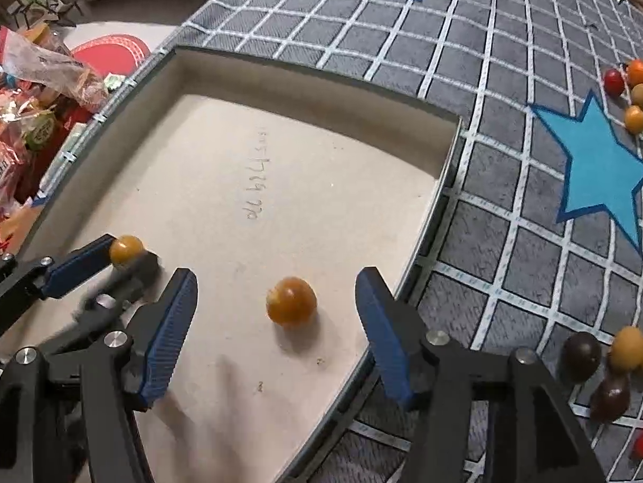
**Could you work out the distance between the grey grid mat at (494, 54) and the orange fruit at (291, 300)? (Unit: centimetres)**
~23.1 cm.

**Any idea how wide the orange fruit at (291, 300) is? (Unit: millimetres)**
~23 mm.

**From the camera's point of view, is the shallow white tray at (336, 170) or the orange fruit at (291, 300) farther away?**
The shallow white tray.

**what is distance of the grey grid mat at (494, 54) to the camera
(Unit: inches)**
~7.6 in.

